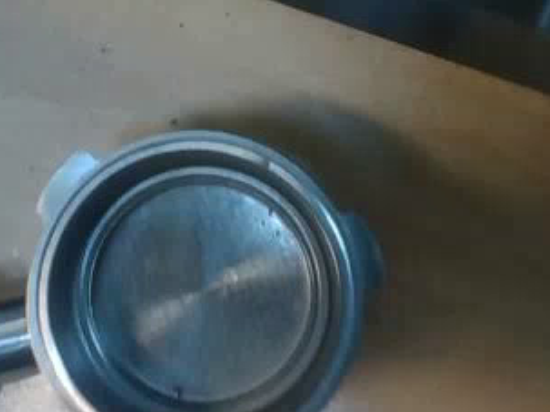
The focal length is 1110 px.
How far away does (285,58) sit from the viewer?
9.12 inches

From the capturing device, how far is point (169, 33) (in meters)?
0.233

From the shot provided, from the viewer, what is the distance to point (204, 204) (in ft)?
0.689

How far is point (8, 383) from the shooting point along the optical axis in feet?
0.781

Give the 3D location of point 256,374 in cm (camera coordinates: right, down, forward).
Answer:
(-0.3, 3.2, 21.0)

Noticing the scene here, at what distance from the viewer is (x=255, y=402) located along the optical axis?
0.206m

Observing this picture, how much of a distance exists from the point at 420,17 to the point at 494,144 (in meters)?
0.051

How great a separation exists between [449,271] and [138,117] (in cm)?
7.2

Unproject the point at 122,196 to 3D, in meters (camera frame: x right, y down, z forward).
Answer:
(-0.028, -0.002, 0.204)

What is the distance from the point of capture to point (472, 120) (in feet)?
0.750

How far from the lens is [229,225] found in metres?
0.210

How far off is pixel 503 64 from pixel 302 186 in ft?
0.135

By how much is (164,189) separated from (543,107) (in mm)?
79

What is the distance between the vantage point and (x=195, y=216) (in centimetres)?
21.1

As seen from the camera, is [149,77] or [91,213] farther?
[149,77]

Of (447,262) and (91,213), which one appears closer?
(91,213)

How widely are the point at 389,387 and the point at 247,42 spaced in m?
0.077

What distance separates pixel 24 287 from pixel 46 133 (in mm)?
34

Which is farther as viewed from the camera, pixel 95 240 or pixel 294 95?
pixel 294 95

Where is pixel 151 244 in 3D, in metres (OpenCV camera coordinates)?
(-0.024, 0.007, 0.212)

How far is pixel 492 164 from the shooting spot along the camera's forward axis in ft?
0.750
